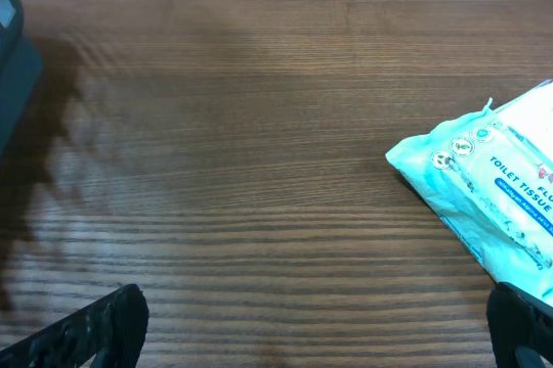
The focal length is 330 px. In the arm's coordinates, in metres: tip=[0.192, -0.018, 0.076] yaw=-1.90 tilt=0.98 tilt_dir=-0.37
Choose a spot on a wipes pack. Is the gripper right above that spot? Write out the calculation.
Wipes pack: at (540, 235)
Spot straight below the gripper: (305, 335)
Gap right in the image ≈ 0.122 m
Gap up in the image ≈ 0.046 m
Image right, in the arm's axes = (cos(yaw), sin(yaw)) = (cos(-1.90), sin(-1.90)) = (-0.323, -0.946)
Image up, in the arm's axes = (-sin(yaw), cos(yaw)) = (0.946, -0.323)
Move = gap right × image right + gap up × image up = 0.122 × (-0.323, -0.946) + 0.046 × (0.946, -0.323) = (0.004, -0.130) m
Target = tip + move = (0.192, -0.018) + (0.004, -0.130) = (0.196, -0.148) m
Length of the move = √(0.004² + (-0.130)²) = 0.130 m
Lined up (within 0.02 m)? 0.130 ≥ 0.02, so no
